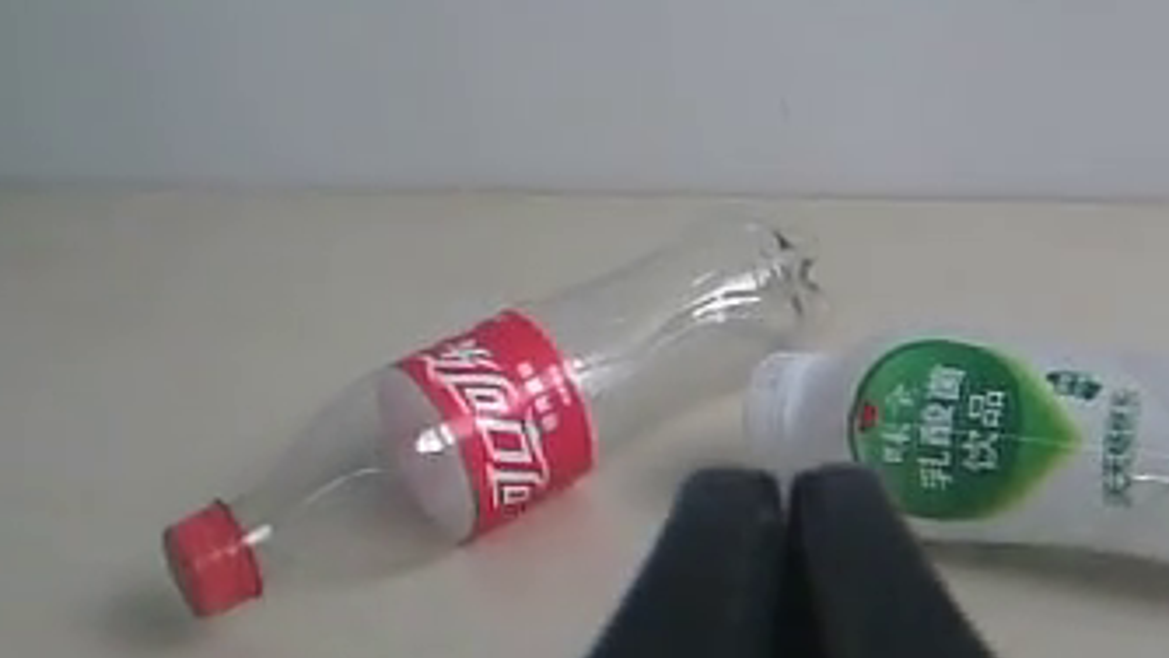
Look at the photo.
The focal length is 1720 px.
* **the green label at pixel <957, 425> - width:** 6.2 cm
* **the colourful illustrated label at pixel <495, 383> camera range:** 57.3 cm
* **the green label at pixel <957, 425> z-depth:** 49.7 cm
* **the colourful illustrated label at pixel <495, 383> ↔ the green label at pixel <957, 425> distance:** 16.4 cm
